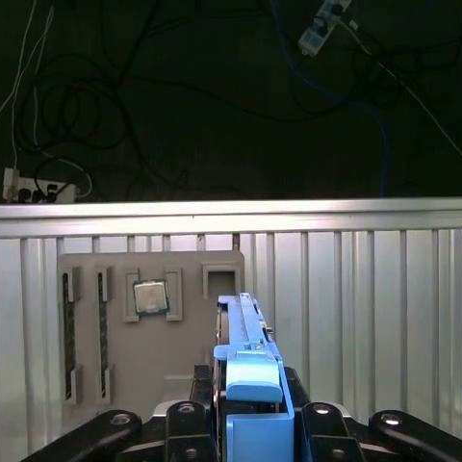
Edge to edge, how wide is the chip at (149,297)? Give it in centimeters. Round it.

4 centimetres

How far off is the ribbed metal table at (379,308) from the chip at (149,297)? Give it in centimeters. Round it.

27 centimetres

How much distance lies between the disk at (249,361) and the grey parts tray at (149,328), point to point? Give it in centimeters. Round it.

31 centimetres

